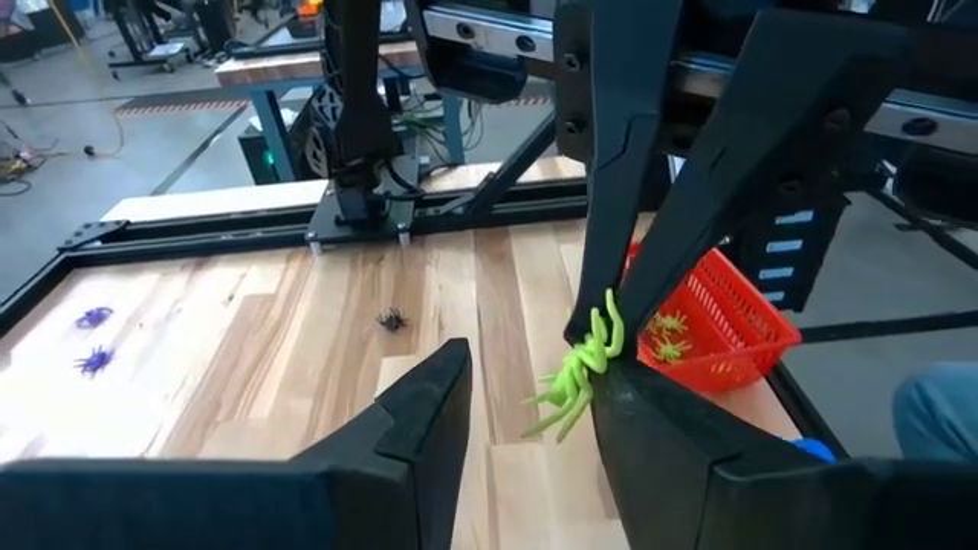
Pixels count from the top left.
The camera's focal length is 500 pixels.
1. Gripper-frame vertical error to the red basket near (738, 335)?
Down by 130 millimetres
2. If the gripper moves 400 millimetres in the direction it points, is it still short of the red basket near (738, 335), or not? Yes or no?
No
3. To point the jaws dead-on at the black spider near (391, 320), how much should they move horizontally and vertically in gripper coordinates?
Left by 110 millimetres and down by 148 millimetres
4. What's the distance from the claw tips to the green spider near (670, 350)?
About 345 millimetres
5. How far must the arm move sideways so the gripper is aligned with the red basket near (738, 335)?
Right by 196 millimetres
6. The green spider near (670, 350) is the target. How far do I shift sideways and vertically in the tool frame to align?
Right by 140 millimetres and down by 145 millimetres
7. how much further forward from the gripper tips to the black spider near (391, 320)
About 347 millimetres
